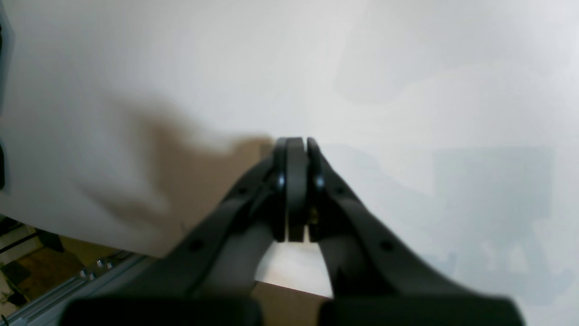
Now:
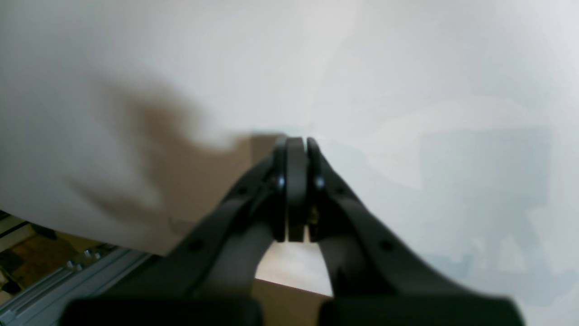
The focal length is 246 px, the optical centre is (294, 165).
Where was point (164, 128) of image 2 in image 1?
[174, 136]
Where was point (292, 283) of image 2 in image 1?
[293, 285]
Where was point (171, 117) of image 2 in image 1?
[180, 126]
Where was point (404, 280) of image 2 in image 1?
on the gripper
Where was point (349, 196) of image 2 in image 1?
on the gripper
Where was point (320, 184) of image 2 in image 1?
on the gripper
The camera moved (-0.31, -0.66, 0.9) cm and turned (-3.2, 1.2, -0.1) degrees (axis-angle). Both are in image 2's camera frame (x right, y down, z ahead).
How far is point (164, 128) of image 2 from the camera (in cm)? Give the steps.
In image 1: (174, 136)
Lens distortion: small
Without the rotation = (174, 136) rotated by (3.2, -1.2, 0.1) degrees = (167, 121)
Shift in y = 121 − 128 = -7 px, too small to triangulate
Estimated depth ≈ 17.7 cm
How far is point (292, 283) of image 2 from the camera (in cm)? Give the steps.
In image 1: (293, 285)
Lens distortion: small
Without the rotation = (293, 285) rotated by (3.2, -1.2, 0.1) degrees = (288, 268)
Shift in y = 268 − 283 = -15 px
Pixels from centre = 268 − 165 = 103 px
Depth = (focal length × move down − pixels from centre × move ahead) / shift = (246 × (-0.66) − 103 × 0.9) / (-15) = (-162.36 − 92.7) / (-15) = -255.06 / (-15) = 17.0 cm
